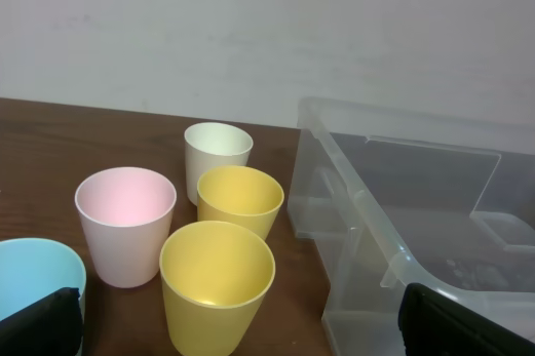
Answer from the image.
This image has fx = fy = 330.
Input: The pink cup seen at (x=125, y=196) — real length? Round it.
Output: 4 in
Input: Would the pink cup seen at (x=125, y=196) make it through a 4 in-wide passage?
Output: Yes
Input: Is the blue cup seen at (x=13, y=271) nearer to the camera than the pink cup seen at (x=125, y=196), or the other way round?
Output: The blue cup
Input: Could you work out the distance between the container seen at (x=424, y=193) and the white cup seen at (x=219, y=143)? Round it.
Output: 11 in
